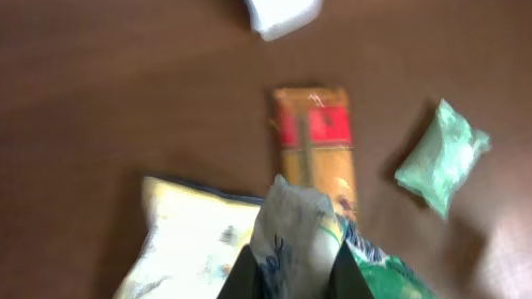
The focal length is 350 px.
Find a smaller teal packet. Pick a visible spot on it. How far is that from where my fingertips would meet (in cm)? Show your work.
Where the fingertips would meet: at (294, 262), depth: about 9.5 cm
Smaller teal packet: at (432, 172), depth: about 45.0 cm
Forward = object depth - fingertip depth = 45.0 - 9.5 = 35.5 cm
Right of the fingertips: about 17.5 cm
Down from the fingertips: about 0.9 cm
Distance = sqrt(forward^2 + right^2 + down^2) = sqrt(35.5^2 + 17.5^2 + 0.9^2) = 39.6 cm
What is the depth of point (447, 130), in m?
0.47
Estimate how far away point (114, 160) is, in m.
0.41
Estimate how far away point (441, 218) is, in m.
0.48
